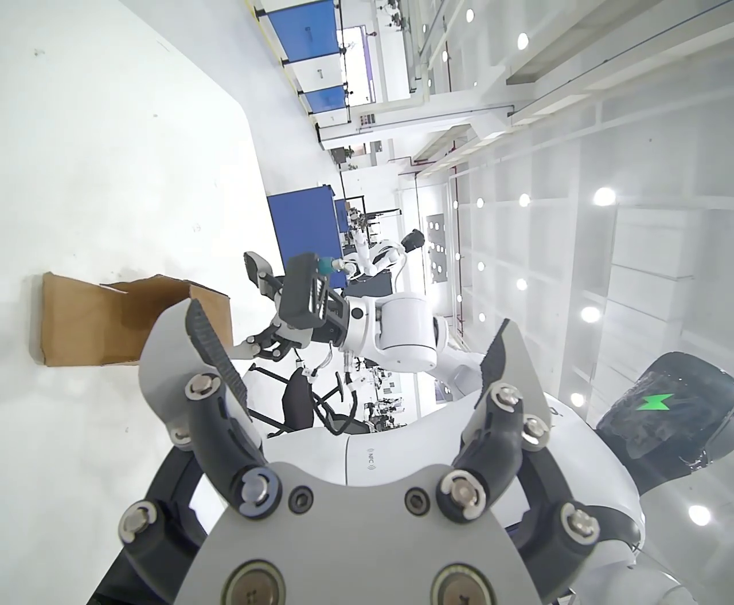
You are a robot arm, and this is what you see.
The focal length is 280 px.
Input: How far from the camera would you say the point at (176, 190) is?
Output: 16.1 in.
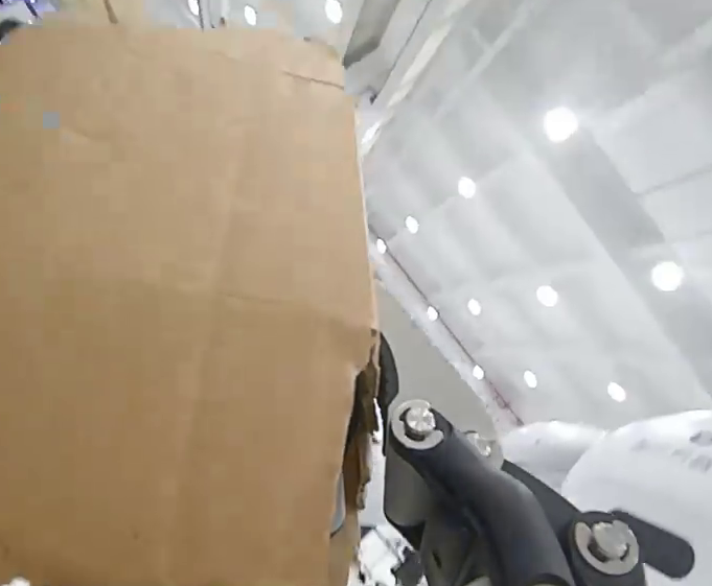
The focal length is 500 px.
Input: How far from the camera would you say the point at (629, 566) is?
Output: 2.9 in.
